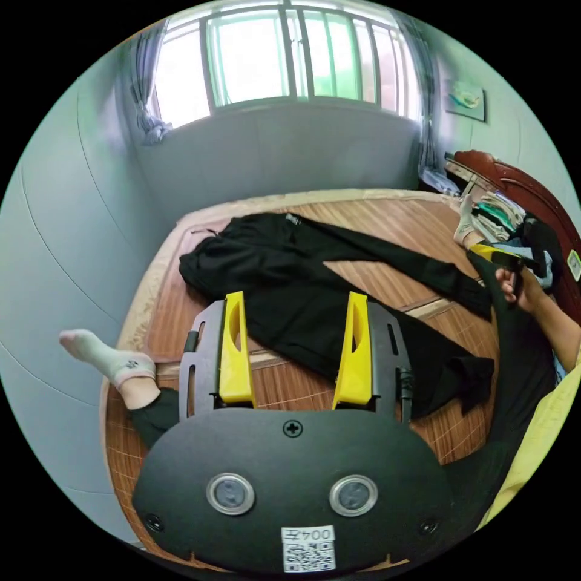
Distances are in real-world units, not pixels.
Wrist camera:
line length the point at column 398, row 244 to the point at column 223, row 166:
143.3 centimetres
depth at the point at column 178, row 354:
33.9 centimetres
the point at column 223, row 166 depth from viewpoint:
110.4 centimetres
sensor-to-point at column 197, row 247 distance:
54.3 centimetres
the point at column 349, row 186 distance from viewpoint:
142.7 centimetres
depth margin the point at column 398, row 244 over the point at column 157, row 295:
9.7 centimetres
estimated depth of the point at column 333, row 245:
53.1 centimetres
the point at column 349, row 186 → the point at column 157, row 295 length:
176.3 centimetres
